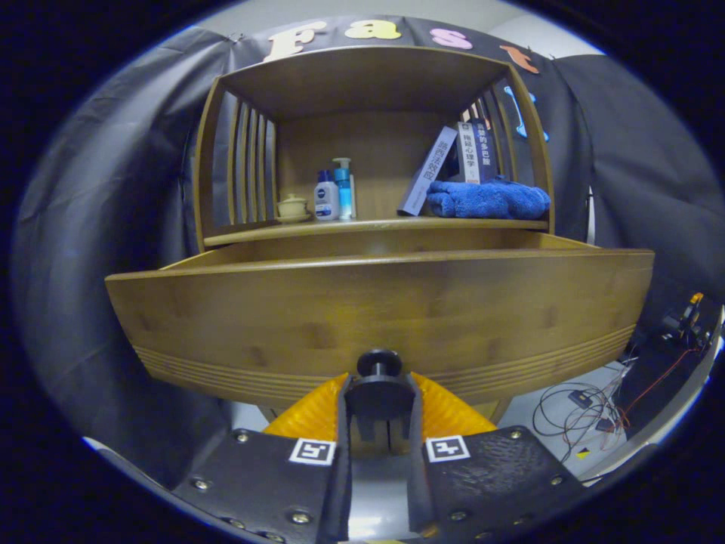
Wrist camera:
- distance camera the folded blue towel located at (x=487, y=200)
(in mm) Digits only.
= 291
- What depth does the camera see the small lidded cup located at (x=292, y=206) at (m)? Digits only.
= 0.548
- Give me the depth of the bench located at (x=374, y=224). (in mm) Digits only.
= 312
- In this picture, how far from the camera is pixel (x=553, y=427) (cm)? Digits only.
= 49.6
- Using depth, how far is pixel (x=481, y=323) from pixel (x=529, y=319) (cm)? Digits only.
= 3.9
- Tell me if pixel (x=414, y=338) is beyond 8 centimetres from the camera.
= Yes
